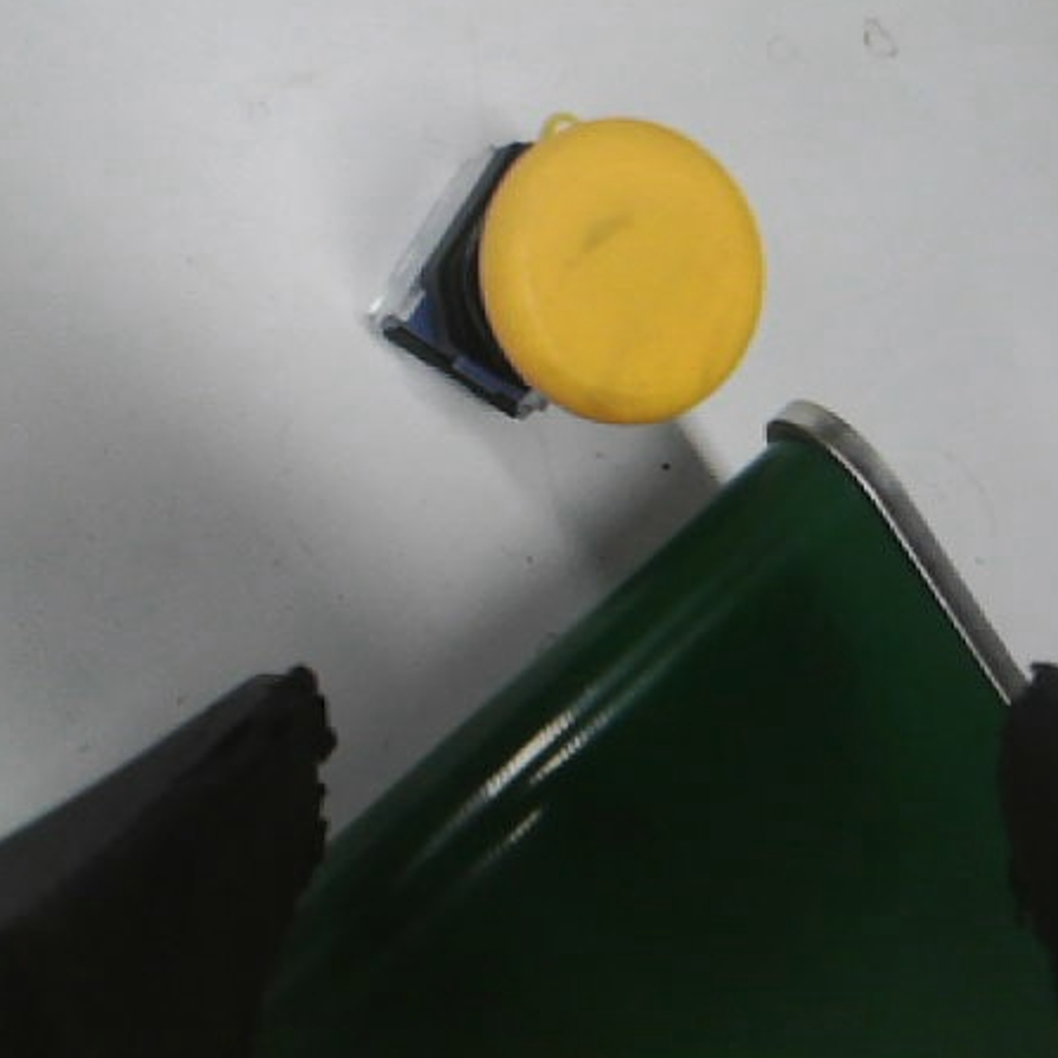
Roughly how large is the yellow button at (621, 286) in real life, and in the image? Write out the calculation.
Real span ≈ 3.8 cm
Edges: (621, 119), (621, 422)
Apparent span = 422 - 119 = 303 px
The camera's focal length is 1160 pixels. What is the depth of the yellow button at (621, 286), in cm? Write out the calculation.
Depth = focal length · real span / apparent span = 1160 · 3.8 / 303 = 14.5 cm
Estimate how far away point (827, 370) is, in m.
0.24
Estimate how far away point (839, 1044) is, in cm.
17.7
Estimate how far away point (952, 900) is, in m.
0.18
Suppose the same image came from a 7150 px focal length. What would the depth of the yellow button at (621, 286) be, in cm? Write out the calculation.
Depth = focal length · real span / apparent span = 7150 · 3.8 / 303 = 89.7 cm
